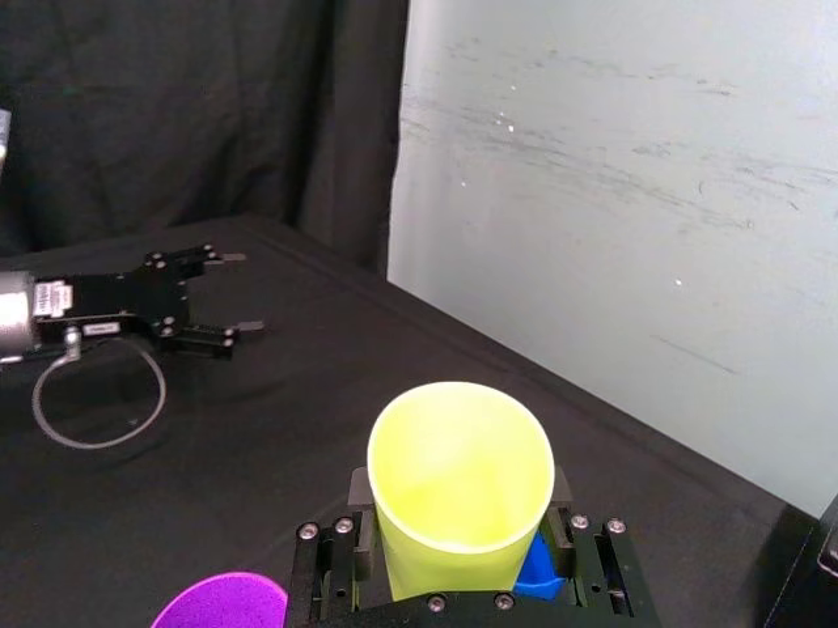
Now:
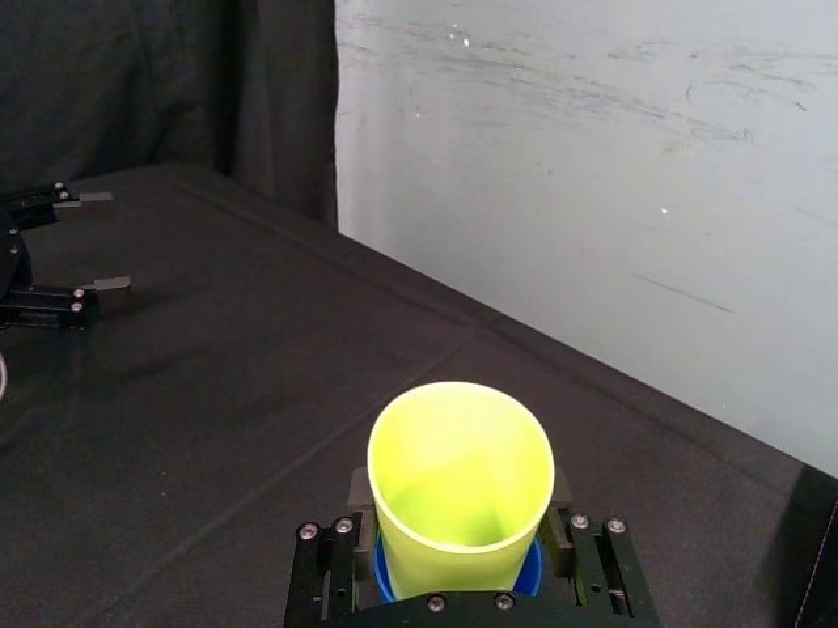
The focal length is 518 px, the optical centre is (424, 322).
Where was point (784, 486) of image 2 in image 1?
[769, 519]
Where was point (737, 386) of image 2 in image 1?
[742, 440]
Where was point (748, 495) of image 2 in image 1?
[737, 524]
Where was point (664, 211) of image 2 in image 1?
[678, 282]
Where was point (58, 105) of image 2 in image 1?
[168, 167]
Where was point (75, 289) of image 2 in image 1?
[225, 329]
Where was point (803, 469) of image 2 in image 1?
[786, 507]
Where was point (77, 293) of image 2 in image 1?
[228, 332]
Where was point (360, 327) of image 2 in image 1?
[420, 369]
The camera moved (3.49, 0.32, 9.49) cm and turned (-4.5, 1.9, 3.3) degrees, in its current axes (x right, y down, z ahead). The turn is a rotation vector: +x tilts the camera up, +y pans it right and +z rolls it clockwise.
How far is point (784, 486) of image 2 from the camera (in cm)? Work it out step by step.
In image 1: (769, 519)
Lens distortion: small
Without the rotation = (769, 519) rotated by (4.5, -1.9, -3.3) degrees = (746, 452)
Disparity in x = 746 - 784 = -38 px
Pixels from centre = 746 - 424 = 322 px
Depth = (focal length * move right - pixels from centre * move ahead) / disparity = (518 * 3.49 - 322 * 9.49) / (-38) = (1807.82 - 3055.78) / (-38) = -1247.96 / (-38) = 32.8 cm
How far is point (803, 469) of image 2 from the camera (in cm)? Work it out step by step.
In image 1: (786, 507)
Lens distortion: small
Without the rotation = (786, 507) rotated by (4.5, -1.9, -3.3) degrees = (762, 439)
Disparity in x = 762 - 803 = -41 px
Pixels from centre = 762 - 424 = 338 px
Depth = (focal length * move right - pixels from centre * move ahead) / disparity = (518 * 3.49 - 338 * 9.49) / (-41) = (1807.82 - 3207.62) / (-41) = -1399.8 / (-41) = 34.1 cm
